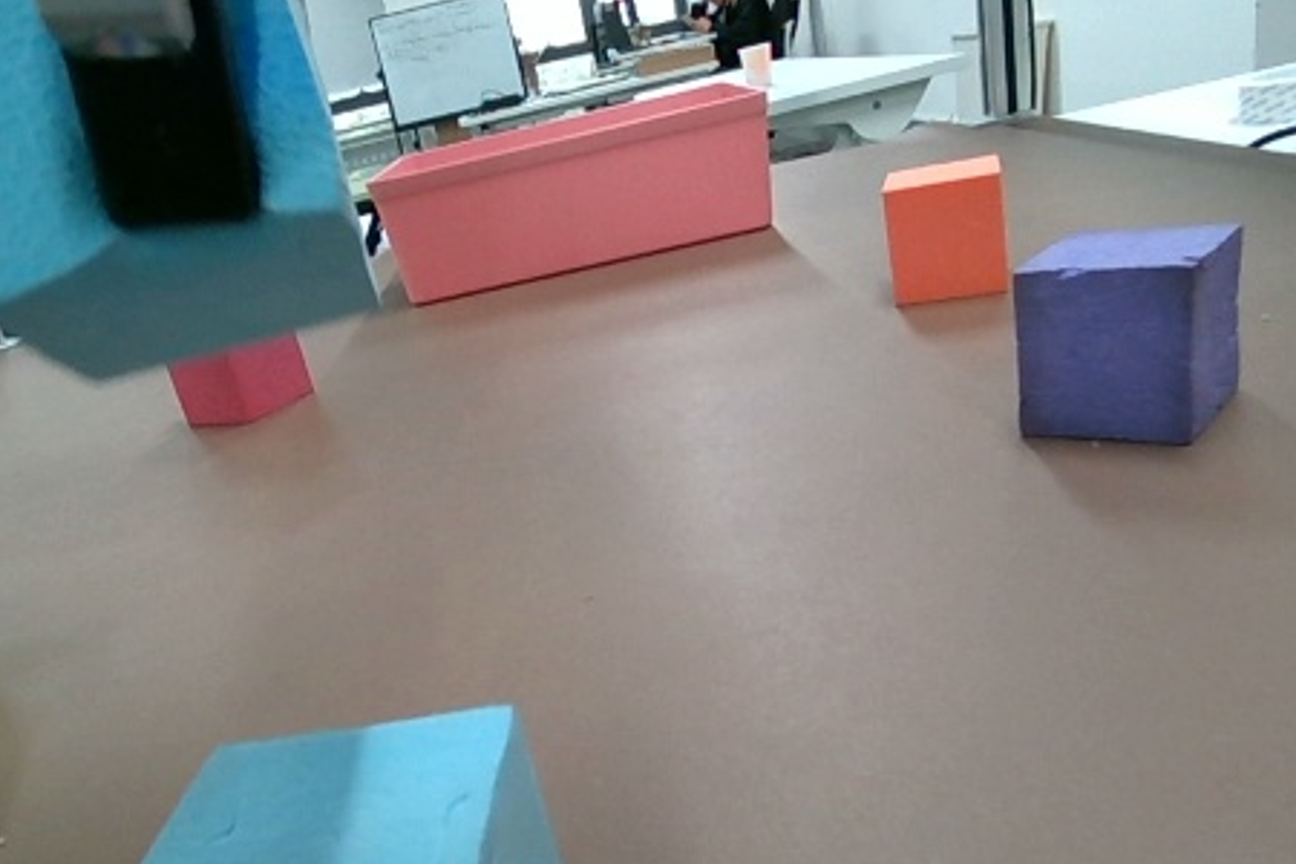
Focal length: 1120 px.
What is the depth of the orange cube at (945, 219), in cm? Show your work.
Physical size ≈ 7.0 cm
Endpoints: (940, 166), (954, 298)
Apparent size = √((954 - 940)² + (298 - 166)²) = 133 px
Depth = focal length · physical size / apparent size = 1120 · 7.0 / 133 = 58.9 cm
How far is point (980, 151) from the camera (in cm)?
103.9
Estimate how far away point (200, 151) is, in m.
0.159
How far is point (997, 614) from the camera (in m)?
0.311
